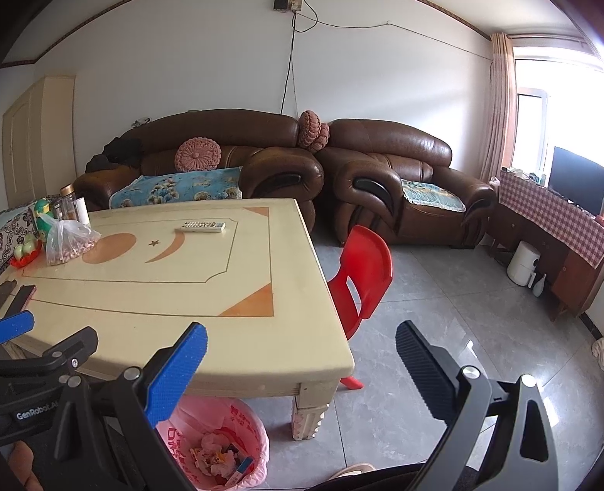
Need depth of the red chair from the camera. Report lengths in inches.
25.6 inches.
